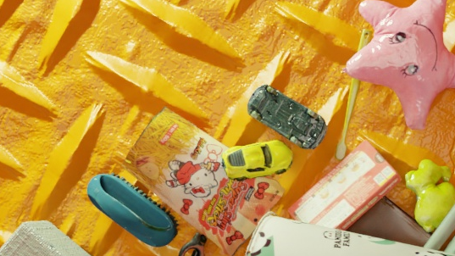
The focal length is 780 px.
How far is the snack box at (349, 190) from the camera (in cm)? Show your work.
Opposite edges: (295, 219), (374, 146)
Actual size across the line of sight ~ 15.1 cm
Size in pixels = sqrt((374 - 295)**2 + (219 - 146)**2) = 108 px
Depth = focal length * actual size / size in pixels = 780 * 15.1 / 108 = 109.1 cm
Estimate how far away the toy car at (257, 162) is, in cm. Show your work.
Opposite edges: (223, 165), (293, 154)
Actual size across the line of sight ~ 9.8 cm
Size in pixels = sqrt((293 - 223)**2 + (165 - 154)**2) = 71 px
Depth = focal length * actual size / size in pixels = 780 * 9.8 / 71 = 107.7 cm
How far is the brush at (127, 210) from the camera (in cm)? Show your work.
Opposite edges: (91, 179), (172, 239)
Actual size across the line of sight ~ 14.3 cm
Size in pixels = sqrt((172 - 91)**2 + (239 - 179)**2) = 101 px
Depth = focal length * actual size / size in pixels = 780 * 14.3 / 101 = 110.4 cm
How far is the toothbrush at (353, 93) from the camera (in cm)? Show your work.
Opposite edges: (366, 28), (339, 160)
Actual size across the line of sight ~ 19.1 cm
Size in pixels = sqrt((366 - 339)**2 + (160 - 28)**2) = 135 px
Depth = focal length * actual size / size in pixels = 780 * 19.1 / 135 = 110.4 cm
